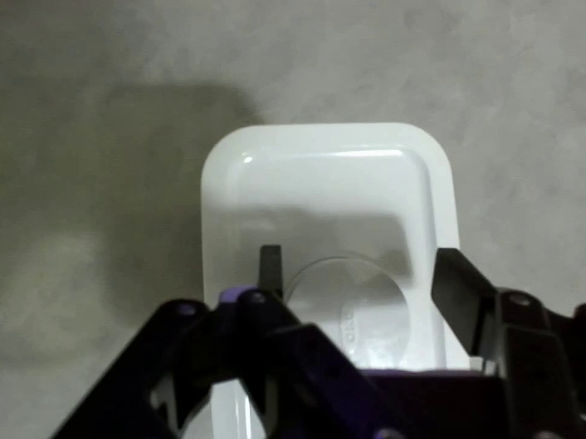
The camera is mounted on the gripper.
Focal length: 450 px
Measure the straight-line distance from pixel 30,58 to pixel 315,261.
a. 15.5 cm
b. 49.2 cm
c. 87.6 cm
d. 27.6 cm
d
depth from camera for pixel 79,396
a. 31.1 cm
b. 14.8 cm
a
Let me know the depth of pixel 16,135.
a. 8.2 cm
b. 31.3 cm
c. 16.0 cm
b
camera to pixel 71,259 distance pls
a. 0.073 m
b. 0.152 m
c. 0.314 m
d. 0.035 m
c
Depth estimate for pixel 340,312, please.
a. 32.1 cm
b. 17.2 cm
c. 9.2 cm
b
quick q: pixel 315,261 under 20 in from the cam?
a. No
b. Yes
b
